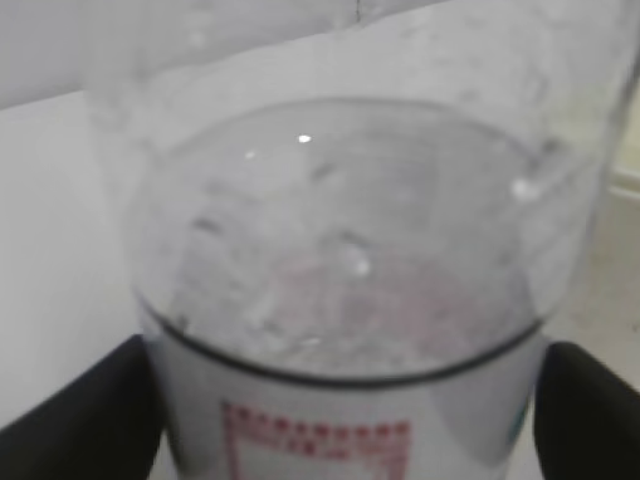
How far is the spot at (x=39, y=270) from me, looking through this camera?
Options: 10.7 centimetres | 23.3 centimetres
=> 23.3 centimetres
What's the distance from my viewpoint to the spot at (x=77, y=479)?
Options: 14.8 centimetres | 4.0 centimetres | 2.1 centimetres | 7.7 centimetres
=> 7.7 centimetres
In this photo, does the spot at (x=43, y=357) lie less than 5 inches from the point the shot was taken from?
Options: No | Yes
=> No
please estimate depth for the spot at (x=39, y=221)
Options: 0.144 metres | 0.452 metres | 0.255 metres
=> 0.255 metres
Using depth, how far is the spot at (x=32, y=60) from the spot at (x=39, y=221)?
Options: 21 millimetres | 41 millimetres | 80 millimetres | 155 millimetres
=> 155 millimetres
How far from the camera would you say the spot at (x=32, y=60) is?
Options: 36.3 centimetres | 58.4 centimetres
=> 36.3 centimetres
